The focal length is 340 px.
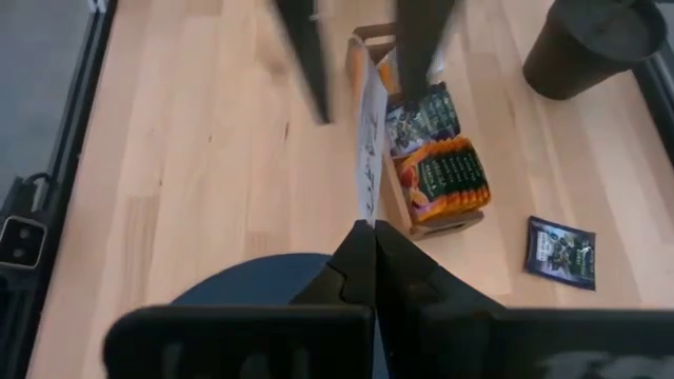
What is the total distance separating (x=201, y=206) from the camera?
372mm

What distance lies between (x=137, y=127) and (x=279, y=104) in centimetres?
16.9

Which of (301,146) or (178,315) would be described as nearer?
(178,315)

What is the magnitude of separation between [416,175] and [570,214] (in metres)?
0.206

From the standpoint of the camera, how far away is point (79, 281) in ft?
1.107

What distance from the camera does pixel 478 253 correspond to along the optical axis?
0.374 meters

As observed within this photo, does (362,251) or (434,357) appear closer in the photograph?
(434,357)

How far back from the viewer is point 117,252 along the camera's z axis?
1.147 ft

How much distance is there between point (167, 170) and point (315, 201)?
0.558 ft

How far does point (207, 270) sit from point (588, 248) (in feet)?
1.362

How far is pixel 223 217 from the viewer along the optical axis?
1.212 feet

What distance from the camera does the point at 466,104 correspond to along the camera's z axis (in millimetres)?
442

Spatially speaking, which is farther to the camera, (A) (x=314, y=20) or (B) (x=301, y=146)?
(B) (x=301, y=146)

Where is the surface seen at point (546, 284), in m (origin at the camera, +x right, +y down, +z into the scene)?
(0.226, 0.104, 0.366)

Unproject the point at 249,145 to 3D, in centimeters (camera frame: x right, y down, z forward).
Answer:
(-10.2, -5.0, 40.1)

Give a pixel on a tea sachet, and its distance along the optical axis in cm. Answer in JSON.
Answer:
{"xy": [421, 120], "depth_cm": 37.0}

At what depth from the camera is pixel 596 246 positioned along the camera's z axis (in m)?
0.385

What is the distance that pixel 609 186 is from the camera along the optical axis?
0.413 meters
